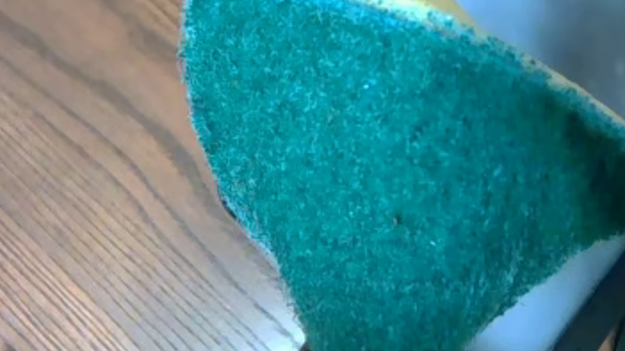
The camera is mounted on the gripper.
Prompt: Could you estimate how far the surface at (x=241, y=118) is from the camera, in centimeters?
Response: about 6.9 cm

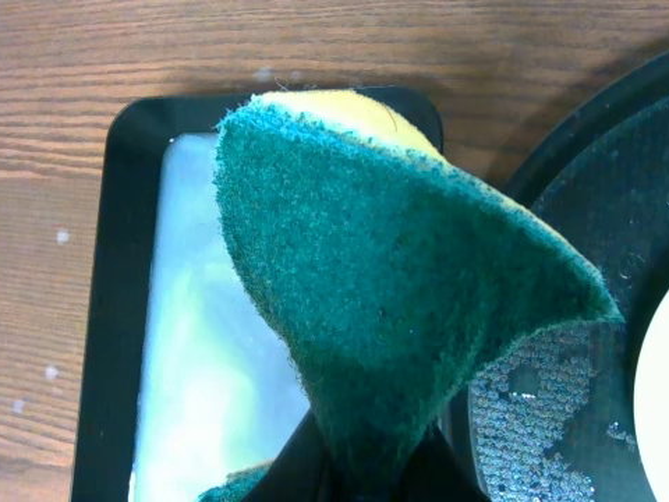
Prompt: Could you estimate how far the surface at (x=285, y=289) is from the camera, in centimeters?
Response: about 6.9 cm

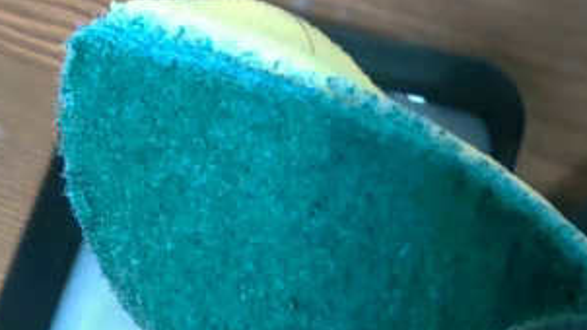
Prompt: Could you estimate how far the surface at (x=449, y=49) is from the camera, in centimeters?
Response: about 30.0 cm

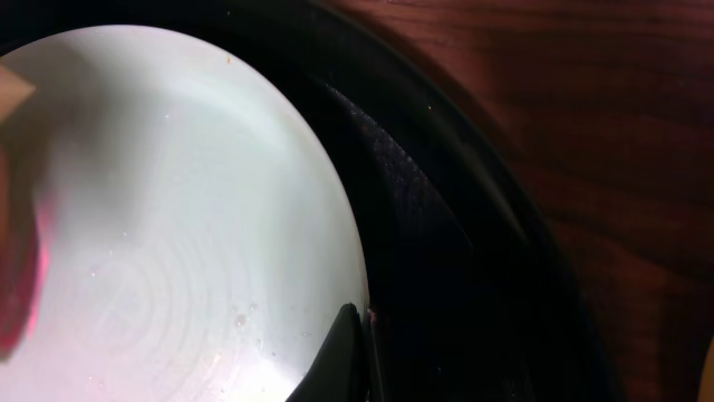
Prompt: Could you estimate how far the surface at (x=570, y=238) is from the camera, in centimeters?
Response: about 11.0 cm

